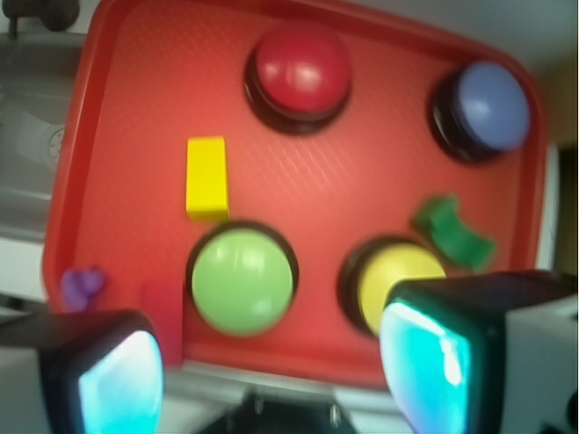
in the photo, does the big red plastic tray at (x=159, y=80) have to go down or up to get to the small yellow wedge-shaped block at (x=208, y=196)? Format: JSON
Answer:
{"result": "down"}
Can you tell me if the small yellow wedge-shaped block at (x=208, y=196) is narrow enough for a gripper that opens to 6 cm? Format: JSON
Answer:
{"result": true}
